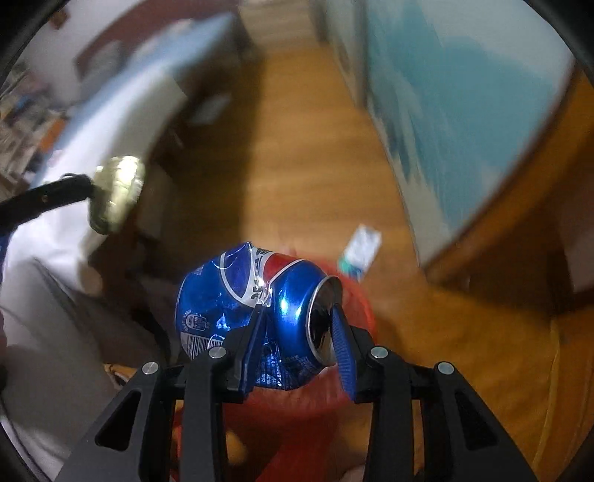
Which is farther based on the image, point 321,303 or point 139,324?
point 139,324

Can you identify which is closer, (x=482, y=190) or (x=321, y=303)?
(x=321, y=303)

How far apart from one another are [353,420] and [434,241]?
0.52m

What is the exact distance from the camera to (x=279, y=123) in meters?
0.95

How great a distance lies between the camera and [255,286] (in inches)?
5.50

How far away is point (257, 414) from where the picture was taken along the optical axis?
1.315ft

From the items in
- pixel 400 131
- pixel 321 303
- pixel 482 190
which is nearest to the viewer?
pixel 321 303

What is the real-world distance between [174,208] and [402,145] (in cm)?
91.9

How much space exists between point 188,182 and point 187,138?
38.7cm

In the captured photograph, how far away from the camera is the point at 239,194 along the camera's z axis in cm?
82.5

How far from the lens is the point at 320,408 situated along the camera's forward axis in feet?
0.99

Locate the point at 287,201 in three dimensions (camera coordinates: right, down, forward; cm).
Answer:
(-3.8, -18.1, 77.6)

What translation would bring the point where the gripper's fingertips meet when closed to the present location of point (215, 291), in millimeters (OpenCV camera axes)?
(-59, -10, 21)

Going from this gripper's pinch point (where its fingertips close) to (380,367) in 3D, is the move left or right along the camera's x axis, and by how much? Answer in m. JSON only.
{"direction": "right", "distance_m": 0.028}

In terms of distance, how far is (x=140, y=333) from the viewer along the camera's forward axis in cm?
47.0

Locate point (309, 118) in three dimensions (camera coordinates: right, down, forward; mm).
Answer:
(52, -634, 931)

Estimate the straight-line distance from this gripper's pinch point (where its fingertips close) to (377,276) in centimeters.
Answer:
56.0

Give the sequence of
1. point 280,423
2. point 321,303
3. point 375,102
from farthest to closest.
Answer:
point 375,102 > point 280,423 > point 321,303

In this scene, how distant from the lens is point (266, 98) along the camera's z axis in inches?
41.63

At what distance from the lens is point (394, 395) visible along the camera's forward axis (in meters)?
0.06

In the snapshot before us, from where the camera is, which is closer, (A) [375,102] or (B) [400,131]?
(B) [400,131]

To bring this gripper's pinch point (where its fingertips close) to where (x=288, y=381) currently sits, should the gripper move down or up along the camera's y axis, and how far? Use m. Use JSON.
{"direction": "down", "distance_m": 0.037}

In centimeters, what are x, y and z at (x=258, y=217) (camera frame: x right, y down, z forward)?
(-13.7, -12.5, 77.2)

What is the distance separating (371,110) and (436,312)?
837 millimetres

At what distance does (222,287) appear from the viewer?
151 mm

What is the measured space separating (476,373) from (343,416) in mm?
443

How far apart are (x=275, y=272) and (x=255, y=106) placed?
1.23m
